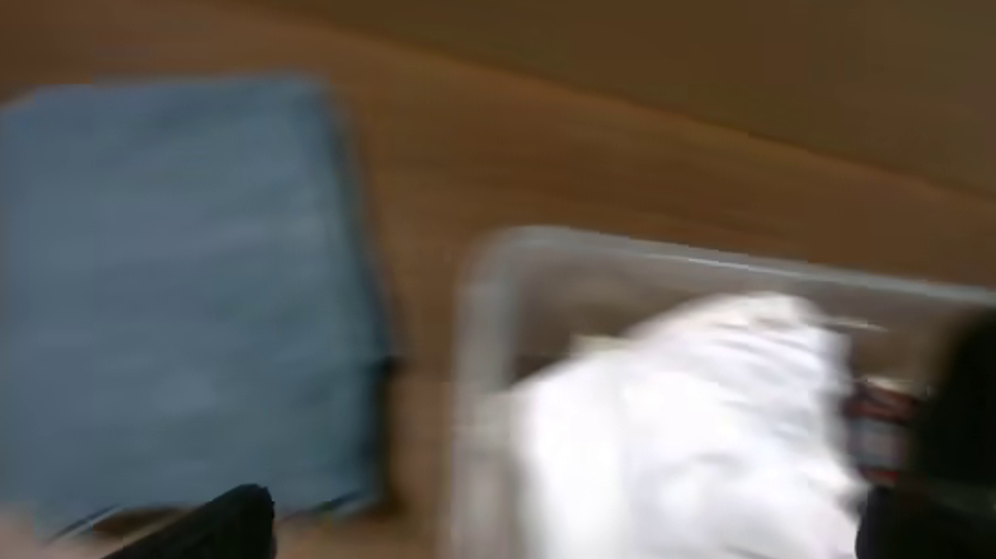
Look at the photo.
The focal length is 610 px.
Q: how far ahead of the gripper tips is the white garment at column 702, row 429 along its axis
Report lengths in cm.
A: ~14.8cm.
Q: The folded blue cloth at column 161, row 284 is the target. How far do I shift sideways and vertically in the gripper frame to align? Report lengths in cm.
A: 20.2cm to the left; 5.0cm down.
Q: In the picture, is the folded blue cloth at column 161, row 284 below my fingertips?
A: No.
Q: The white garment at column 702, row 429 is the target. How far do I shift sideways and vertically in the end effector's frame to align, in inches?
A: 2.3in to the right; 3.9in down.
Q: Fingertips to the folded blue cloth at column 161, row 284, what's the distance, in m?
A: ~0.286m.
